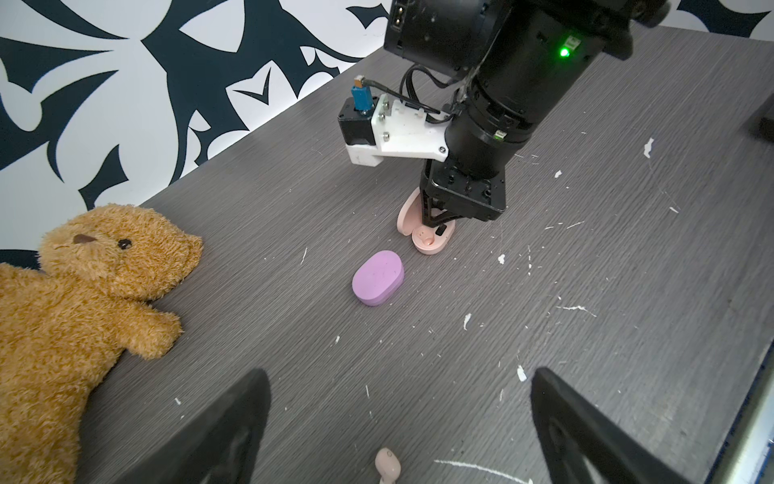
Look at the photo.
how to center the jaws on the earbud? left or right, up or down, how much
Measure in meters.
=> left by 0.005 m, down by 0.160 m
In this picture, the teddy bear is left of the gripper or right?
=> left
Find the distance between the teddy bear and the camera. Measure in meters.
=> 0.287 m
